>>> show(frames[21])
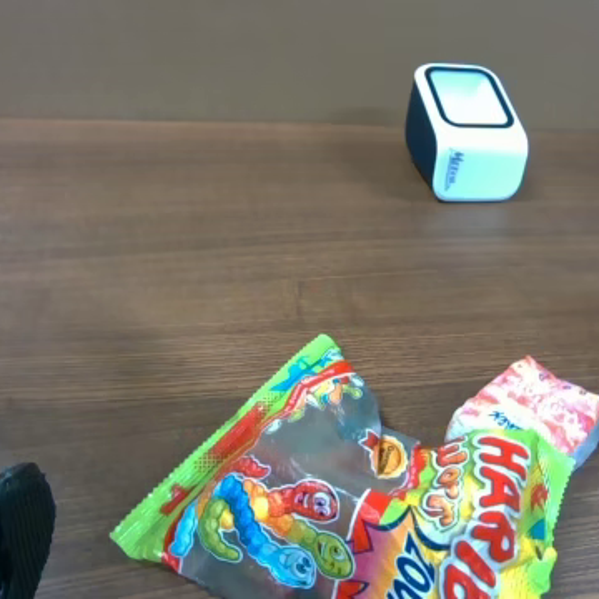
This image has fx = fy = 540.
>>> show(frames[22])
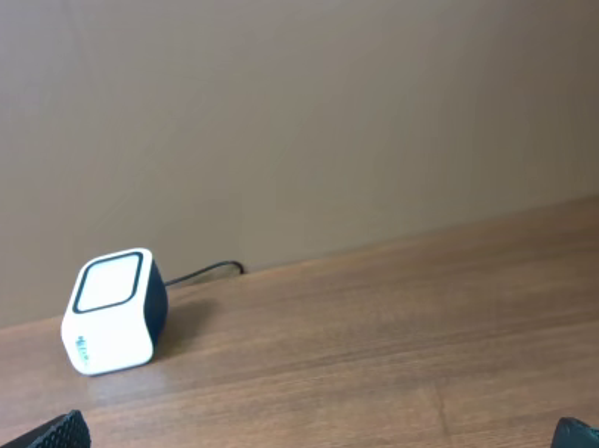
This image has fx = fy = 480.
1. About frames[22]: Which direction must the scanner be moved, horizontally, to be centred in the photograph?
right
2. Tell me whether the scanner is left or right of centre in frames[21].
right
